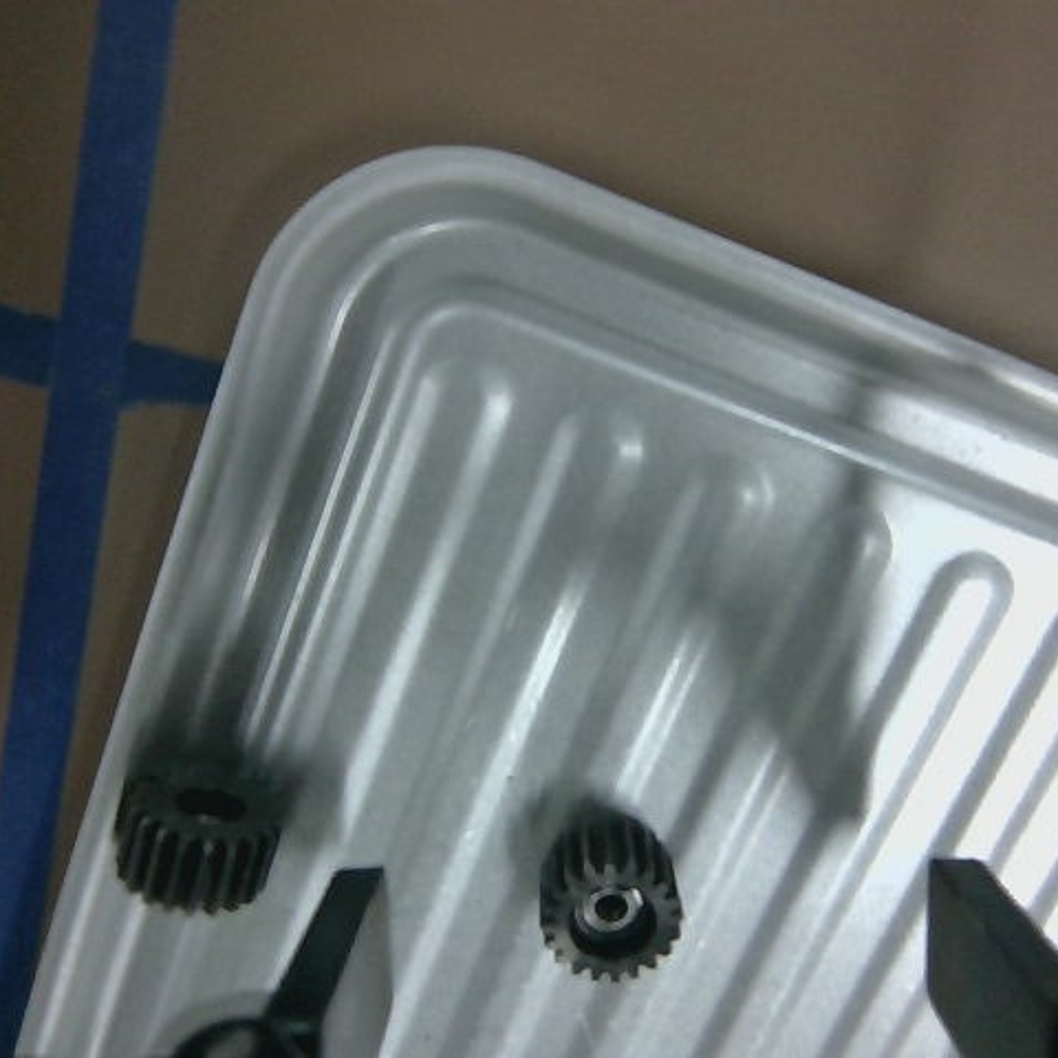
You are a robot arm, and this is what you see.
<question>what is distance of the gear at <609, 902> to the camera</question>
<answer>15.6 centimeters</answer>
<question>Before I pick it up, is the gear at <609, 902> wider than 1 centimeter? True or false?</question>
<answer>True</answer>
